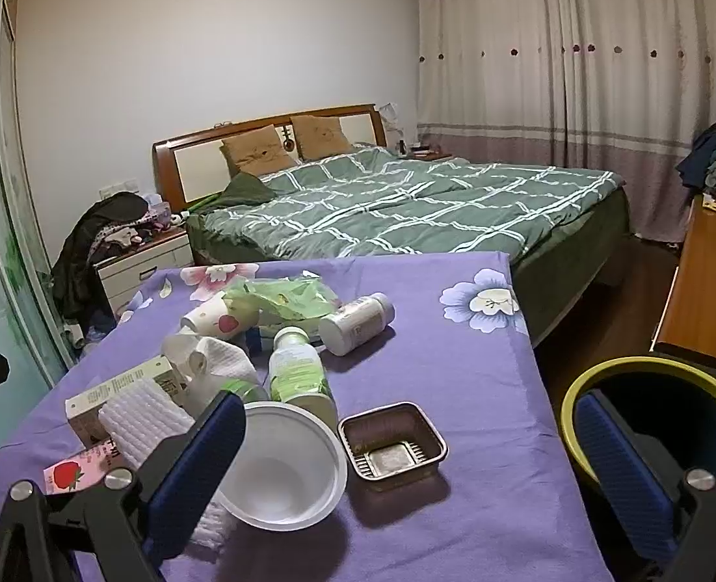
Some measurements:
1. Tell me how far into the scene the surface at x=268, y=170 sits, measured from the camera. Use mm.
Approximately 2406 millimeters
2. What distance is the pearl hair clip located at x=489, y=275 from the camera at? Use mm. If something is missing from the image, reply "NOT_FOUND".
NOT_FOUND
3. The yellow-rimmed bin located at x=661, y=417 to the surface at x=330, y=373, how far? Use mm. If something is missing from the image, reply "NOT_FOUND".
Approximately 411 millimeters
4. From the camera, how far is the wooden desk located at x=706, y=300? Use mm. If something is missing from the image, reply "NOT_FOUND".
Approximately 657 millimeters
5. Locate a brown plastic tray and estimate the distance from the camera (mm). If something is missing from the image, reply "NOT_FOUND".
x=394, y=440, 303 millimeters
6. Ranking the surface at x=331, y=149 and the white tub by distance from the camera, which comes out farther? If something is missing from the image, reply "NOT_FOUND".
The surface at x=331, y=149
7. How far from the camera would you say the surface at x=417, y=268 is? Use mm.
Approximately 574 millimeters
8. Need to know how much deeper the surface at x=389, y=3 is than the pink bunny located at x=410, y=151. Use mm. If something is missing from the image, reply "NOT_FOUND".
NOT_FOUND
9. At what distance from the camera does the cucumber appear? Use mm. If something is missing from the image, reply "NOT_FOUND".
NOT_FOUND
